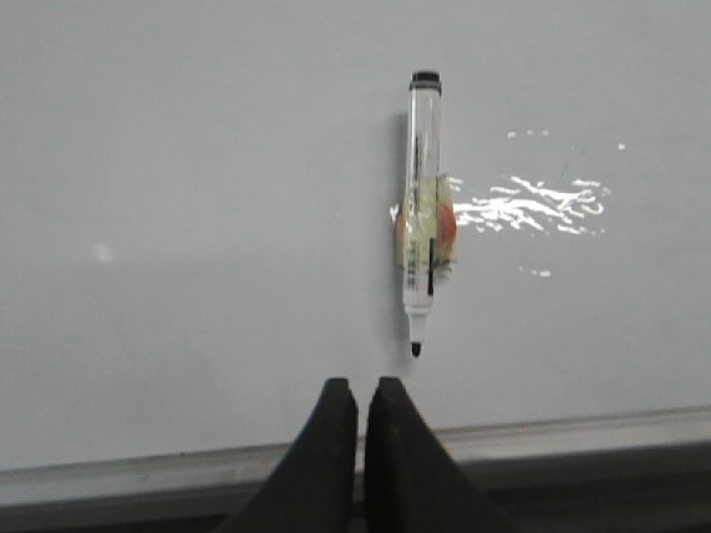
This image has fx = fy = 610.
Question: distance from camera to the marker at x=422, y=212, in cm? Say it as you would aloud.
Answer: twenty-eight centimetres

Question: Camera-to-whiteboard at x=188, y=199 range, in cm? Say it as you would aloud.
Answer: thirty-one centimetres

Question: What's the camera depth reading for pixel x=275, y=323, in cm? Say it as you would aloud.
Answer: thirty-one centimetres

Question: Please give distance of the marker at x=422, y=212 from the whiteboard at x=188, y=199. Answer in cm. Say it as you would aloud.
Answer: twelve centimetres

Question: Find the distance between pixel x=616, y=343 and the camera. Answer in cm. Say it as you would aloud.
Answer: thirty-one centimetres

Question: distance camera pixel x=516, y=419
Answer in cm. Say it as you would aloud.
Answer: thirty-one centimetres

Question: how far is it pixel x=431, y=13 to pixel x=575, y=183
Answer in cm. Say it as you would aloud.
Answer: eleven centimetres

